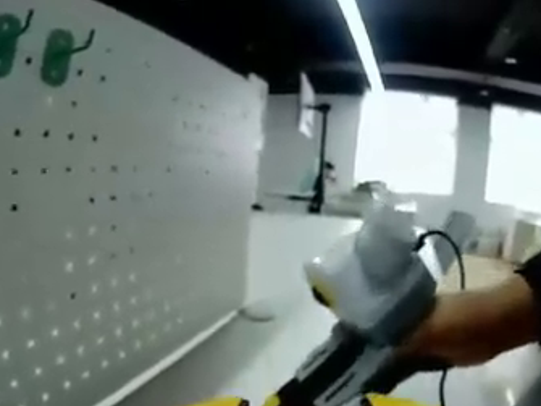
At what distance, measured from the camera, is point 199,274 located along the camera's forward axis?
434mm

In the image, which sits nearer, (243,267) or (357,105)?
(243,267)

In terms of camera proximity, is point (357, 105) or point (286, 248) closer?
point (286, 248)

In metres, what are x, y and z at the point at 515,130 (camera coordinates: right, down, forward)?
(3.639, -1.204, 4.128)

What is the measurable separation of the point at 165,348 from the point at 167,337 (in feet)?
0.047

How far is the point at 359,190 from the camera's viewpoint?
374.1cm

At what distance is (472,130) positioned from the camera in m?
4.413

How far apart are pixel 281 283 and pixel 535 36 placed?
157.03 inches

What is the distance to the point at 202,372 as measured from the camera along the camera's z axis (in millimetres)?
362

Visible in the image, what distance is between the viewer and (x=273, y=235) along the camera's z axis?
49.51 inches

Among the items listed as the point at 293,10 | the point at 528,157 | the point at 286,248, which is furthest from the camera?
the point at 528,157

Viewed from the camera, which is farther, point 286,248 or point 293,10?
point 293,10

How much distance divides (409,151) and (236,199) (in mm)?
4866

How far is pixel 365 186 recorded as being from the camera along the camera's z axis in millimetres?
3766

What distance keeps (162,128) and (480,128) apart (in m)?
5.266

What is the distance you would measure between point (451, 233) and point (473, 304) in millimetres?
1062

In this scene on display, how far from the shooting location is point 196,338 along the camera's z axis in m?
0.431

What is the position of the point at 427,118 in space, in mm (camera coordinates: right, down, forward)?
(2324, -1316, 4695)

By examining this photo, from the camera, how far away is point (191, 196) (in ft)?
1.323

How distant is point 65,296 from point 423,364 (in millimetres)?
282

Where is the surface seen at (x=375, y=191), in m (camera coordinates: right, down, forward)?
(1.143, -0.135, 3.639)

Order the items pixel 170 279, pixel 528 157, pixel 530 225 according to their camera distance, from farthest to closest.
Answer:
pixel 528 157 → pixel 530 225 → pixel 170 279

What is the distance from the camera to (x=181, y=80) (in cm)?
35.2
